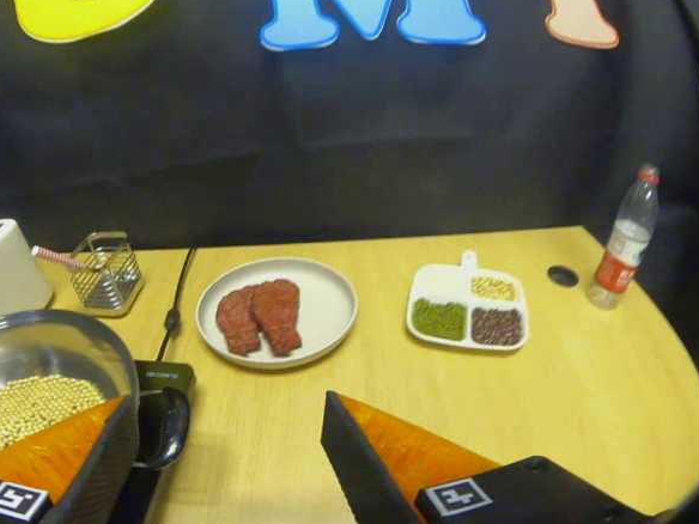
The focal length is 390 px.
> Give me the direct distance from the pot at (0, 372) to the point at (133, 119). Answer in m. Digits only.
0.465
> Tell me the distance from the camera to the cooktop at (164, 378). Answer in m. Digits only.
0.322
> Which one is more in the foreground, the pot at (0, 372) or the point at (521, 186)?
pot at (0, 372)
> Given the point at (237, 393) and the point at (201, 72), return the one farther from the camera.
point at (201, 72)
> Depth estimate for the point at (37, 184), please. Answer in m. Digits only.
0.492
